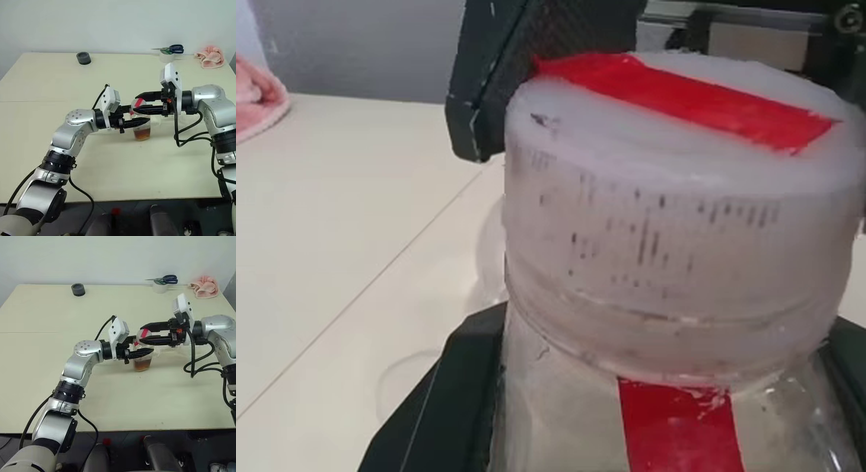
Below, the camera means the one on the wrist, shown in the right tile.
Work out whether the spot at pixel 545,349 or the spot at pixel 264,368 is the more distant one.
The spot at pixel 264,368
What's the range from the camera to the spot at pixel 582,96?
6.4 cm
please estimate depth for the spot at pixel 709,243
5.3 cm
Could you estimate how far the spot at pixel 502,87 is from the camera?
6.8 cm
Would the spot at pixel 855,403 be more than 12 cm from the camera in this shot?
No
Could you tell me how far apart the spot at pixel 545,349 and the spot at pixel 502,87 really are?
3.1 cm
Estimate the camera's range to the spot at pixel 417,430.
6.4 cm
